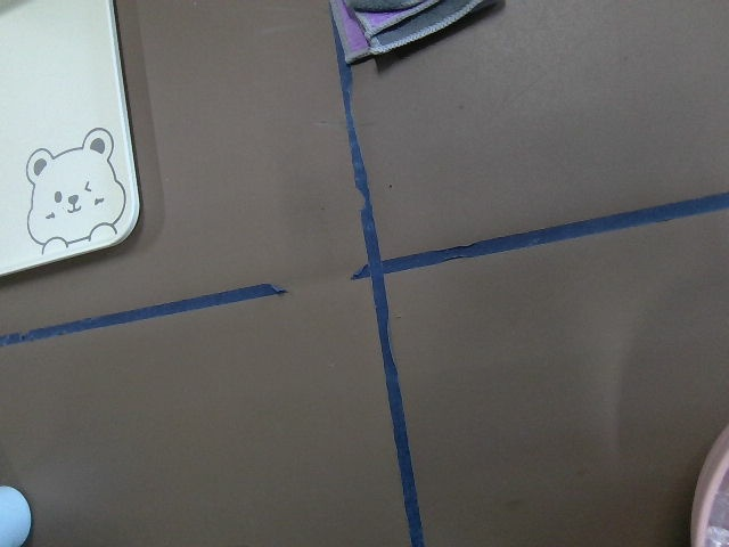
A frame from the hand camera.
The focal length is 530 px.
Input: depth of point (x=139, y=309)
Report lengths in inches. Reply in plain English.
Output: Along the camera's viewing axis, point (x=139, y=309) is 17.6 in out.
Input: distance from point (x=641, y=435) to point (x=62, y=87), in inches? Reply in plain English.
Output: The real-world distance between point (x=641, y=435) and point (x=62, y=87) is approximately 21.7 in.
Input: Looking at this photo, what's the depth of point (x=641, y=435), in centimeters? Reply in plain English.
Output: Point (x=641, y=435) is at a depth of 32.8 cm.
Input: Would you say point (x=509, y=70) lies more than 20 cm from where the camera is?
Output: yes
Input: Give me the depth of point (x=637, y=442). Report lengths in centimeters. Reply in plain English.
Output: From where the picture was taken, point (x=637, y=442) is about 32.9 cm away.
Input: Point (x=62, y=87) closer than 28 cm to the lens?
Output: no
